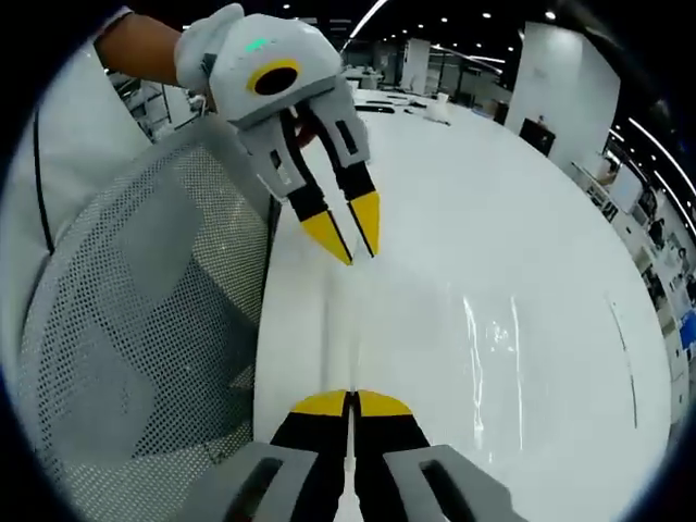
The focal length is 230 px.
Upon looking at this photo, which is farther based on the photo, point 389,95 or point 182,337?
point 389,95

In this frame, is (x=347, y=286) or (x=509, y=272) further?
(x=509, y=272)

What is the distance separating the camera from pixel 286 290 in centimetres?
21.2

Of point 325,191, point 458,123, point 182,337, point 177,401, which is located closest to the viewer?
point 177,401

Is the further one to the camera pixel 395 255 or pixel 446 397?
pixel 395 255

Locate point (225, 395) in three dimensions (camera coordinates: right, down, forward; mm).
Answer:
(-103, 98, 152)

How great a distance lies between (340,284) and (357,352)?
0.07m

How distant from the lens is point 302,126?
147mm

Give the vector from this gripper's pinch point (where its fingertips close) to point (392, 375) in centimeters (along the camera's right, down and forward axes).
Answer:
(2.3, 2.4, 4.2)

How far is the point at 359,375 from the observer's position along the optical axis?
169 millimetres

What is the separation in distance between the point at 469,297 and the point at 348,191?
0.16 metres

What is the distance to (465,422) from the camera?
0.14 m

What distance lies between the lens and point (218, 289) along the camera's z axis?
7.43 inches

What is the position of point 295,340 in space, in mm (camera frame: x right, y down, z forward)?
(-45, 54, 183)

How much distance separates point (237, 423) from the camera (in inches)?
5.67

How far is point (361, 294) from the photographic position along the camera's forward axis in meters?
0.21

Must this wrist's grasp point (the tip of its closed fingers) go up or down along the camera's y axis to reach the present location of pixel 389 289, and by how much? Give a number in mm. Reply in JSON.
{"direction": "up", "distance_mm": 43}

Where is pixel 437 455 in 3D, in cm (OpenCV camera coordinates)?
(2.5, 5.1, 4.7)

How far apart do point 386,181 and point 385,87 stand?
5299 millimetres

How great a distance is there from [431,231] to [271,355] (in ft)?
0.76

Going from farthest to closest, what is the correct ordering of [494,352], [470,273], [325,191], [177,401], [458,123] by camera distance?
[458,123] > [325,191] > [470,273] > [494,352] > [177,401]

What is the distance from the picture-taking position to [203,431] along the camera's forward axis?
11.7 centimetres

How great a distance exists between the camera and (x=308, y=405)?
0.270 ft

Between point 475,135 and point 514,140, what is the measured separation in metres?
0.41

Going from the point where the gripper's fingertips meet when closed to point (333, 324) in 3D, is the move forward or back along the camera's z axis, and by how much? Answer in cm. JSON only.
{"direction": "forward", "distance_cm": 6.7}

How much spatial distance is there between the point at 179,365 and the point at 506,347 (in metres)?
0.29

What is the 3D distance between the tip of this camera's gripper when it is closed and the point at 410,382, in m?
0.06
